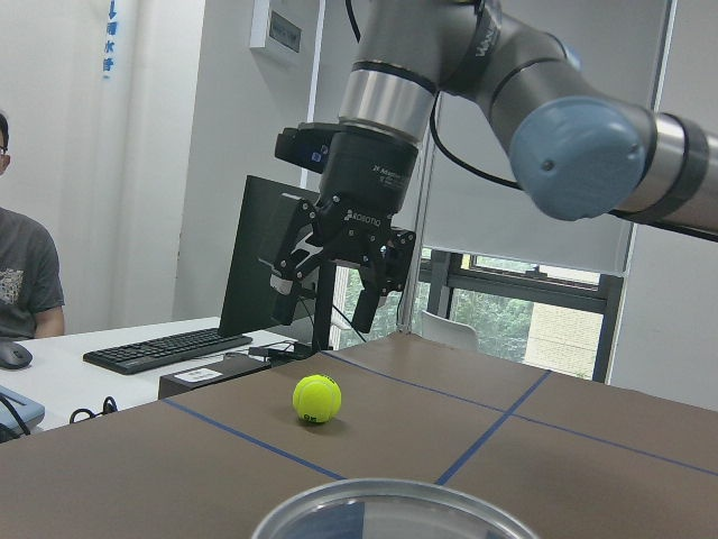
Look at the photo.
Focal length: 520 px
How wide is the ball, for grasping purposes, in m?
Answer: approximately 0.066 metres
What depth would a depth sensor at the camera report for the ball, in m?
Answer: approximately 0.720 metres
